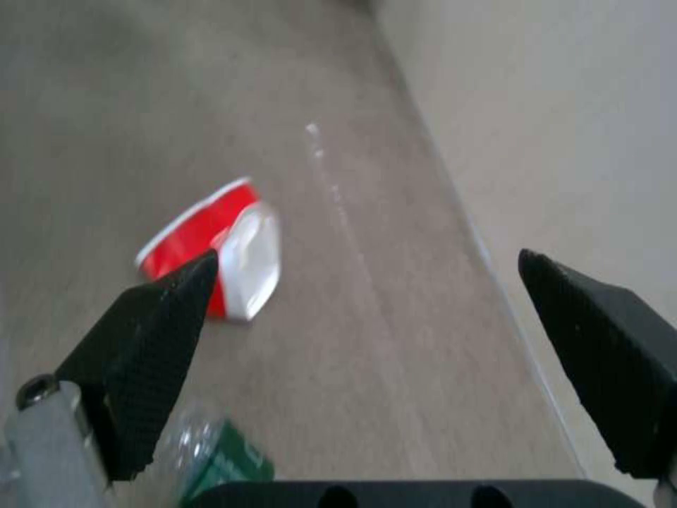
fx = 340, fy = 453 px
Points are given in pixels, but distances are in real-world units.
distance between the spot at x=481, y=306 and the spot at x=521, y=219: 20.0 centimetres
distance between the spot at x=62, y=83 and the spot at x=68, y=292: 15.8 centimetres
distance between the spot at x=412, y=355 and the spot at x=657, y=197: 47.0 centimetres
nearest to cam (the spot at x=521, y=219|the spot at x=68, y=292): The spot at x=68, y=292
depth to the spot at x=412, y=355: 46.8 centimetres
